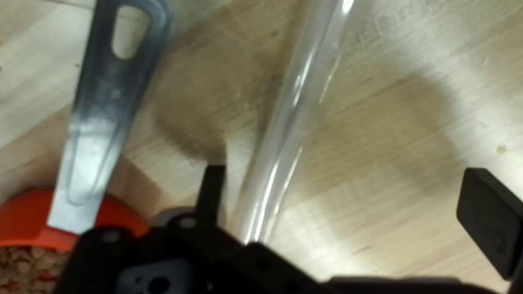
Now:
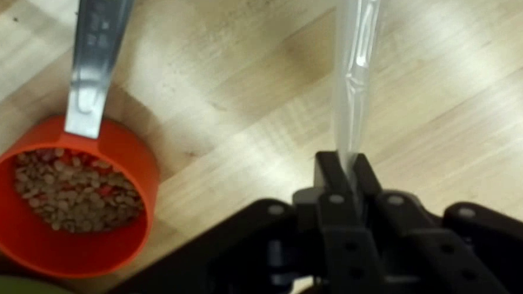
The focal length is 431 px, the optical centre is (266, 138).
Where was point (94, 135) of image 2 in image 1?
[86, 229]
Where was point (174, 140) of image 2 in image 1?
hidden
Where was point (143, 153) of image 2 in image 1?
hidden
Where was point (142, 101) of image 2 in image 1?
[152, 176]
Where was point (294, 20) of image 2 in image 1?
[353, 90]
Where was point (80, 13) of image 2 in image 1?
[83, 75]
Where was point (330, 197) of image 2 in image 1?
on the gripper
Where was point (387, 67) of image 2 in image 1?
[460, 153]
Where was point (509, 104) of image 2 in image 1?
out of view
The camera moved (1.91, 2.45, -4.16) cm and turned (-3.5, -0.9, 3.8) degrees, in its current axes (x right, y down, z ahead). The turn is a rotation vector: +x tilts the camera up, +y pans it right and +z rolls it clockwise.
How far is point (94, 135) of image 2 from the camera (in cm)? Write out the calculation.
Same point in image 1: (86, 229)
Lens distortion: small
With the camera's turn undone = (86, 229) rotated by (3.5, 0.9, -3.8) degrees = (101, 213)
Shift in y = 213 − 135 = 78 px
Pixels from centre = 213 − 138 = 75 px
Depth = (focal length × move down − pixels from centre × move ahead) / shift = (431 × 2.45 − 75 × (-4.16)) / 78 = (1055.95 − (-312)) / 78 = 1367.95 / 78 = 17.5 cm
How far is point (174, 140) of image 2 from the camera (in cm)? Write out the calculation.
Same point in image 1: hidden, so can't triangulate
Depth by eye ≈ 21.6 cm
